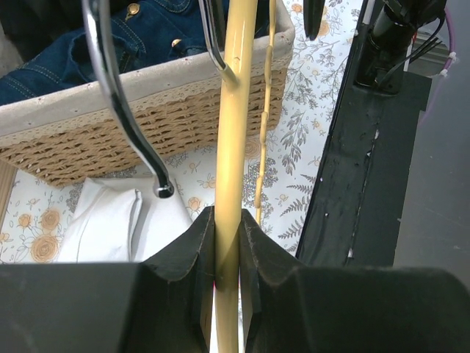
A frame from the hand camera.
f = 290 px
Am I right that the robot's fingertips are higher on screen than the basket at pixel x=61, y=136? no
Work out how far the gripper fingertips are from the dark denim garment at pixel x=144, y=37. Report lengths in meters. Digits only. 0.342
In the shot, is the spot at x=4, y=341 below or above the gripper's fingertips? below
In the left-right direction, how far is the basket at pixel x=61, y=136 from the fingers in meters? left 0.189
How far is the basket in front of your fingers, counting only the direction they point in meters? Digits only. 0.160
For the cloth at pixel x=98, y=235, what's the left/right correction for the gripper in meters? left 0.167
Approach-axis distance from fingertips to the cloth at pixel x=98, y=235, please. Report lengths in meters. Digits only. 0.097
